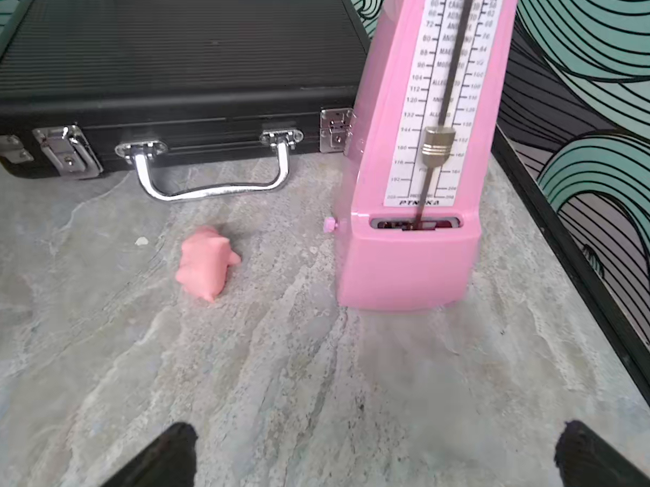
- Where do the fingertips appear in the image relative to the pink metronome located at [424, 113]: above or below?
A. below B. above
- A.
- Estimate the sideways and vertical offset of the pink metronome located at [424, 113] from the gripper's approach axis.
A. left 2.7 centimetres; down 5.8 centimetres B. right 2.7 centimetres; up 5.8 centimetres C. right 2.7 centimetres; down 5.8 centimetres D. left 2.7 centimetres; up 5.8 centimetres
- B.
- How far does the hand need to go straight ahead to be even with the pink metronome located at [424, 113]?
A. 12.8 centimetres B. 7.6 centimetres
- A.
